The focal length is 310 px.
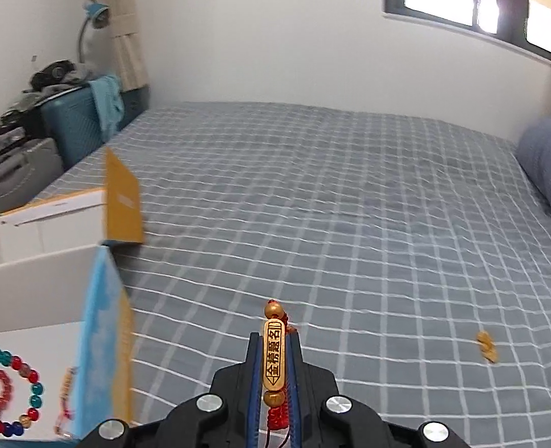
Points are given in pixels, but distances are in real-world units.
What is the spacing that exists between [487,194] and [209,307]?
2.444 feet

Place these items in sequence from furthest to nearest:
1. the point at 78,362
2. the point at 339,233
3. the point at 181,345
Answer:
the point at 339,233 → the point at 181,345 → the point at 78,362

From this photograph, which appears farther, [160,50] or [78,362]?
[160,50]

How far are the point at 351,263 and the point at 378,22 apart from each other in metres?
0.911

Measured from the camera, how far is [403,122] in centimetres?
98.0

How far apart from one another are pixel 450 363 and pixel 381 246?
24.8 centimetres

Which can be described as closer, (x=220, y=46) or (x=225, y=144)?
(x=225, y=144)

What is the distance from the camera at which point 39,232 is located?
494 millimetres

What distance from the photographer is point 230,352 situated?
33.8 centimetres

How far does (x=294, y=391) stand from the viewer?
0.261 ft

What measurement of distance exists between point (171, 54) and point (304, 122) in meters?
0.658

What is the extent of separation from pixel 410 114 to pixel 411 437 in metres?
1.170

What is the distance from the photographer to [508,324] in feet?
1.142

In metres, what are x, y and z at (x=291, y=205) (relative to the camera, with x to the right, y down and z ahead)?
(0.032, -0.037, 0.635)

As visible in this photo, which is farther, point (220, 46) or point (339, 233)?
point (220, 46)

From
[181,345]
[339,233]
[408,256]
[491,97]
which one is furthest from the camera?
[491,97]

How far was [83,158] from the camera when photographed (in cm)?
97.1

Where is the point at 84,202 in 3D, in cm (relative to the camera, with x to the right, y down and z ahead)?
(-36.3, -5.2, 51.9)

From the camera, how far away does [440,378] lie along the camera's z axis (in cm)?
29.2

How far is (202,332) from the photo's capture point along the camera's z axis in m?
0.361

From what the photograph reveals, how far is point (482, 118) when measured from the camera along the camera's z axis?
94.3cm

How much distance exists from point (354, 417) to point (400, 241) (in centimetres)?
51.0

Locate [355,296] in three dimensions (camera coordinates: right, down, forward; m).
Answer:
(0.111, 0.098, 0.414)
